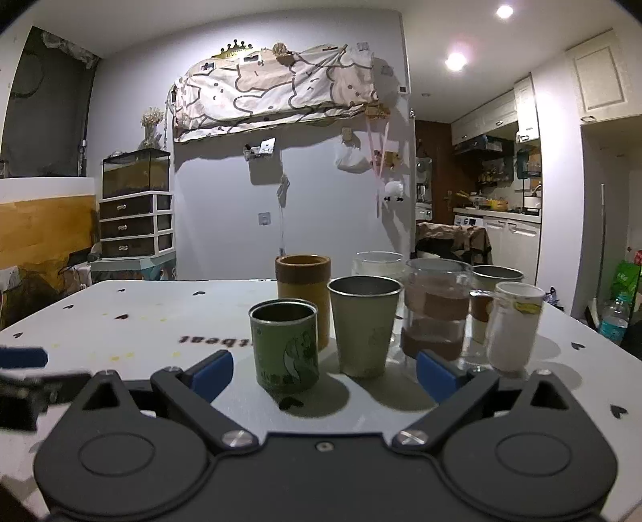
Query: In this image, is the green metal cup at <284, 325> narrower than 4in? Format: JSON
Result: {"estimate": true}
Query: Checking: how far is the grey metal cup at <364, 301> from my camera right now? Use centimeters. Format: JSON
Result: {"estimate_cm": 28.4}
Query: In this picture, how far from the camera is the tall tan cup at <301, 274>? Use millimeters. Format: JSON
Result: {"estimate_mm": 354}
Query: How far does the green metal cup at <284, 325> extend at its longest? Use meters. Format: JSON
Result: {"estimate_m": 0.103}
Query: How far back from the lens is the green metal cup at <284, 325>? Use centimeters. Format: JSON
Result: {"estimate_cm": 27.5}
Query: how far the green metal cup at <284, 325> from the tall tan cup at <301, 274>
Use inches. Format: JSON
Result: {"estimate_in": 3.7}
